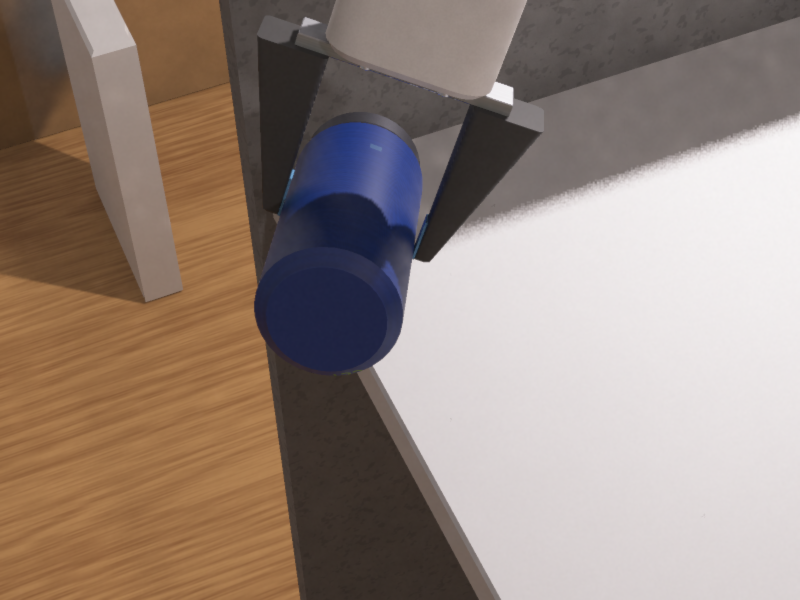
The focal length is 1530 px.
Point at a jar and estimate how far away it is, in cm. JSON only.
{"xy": [343, 248], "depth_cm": 61.2}
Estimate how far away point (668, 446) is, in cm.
75.5
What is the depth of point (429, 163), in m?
0.889
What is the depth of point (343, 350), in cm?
62.8
